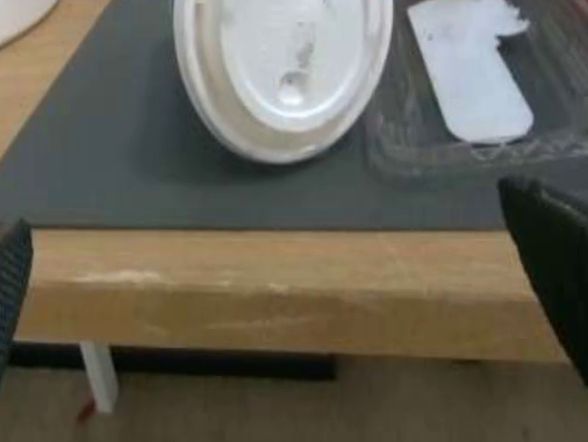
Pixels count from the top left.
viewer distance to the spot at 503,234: 0.22 metres
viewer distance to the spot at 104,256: 0.22 metres
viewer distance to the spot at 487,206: 0.22 metres
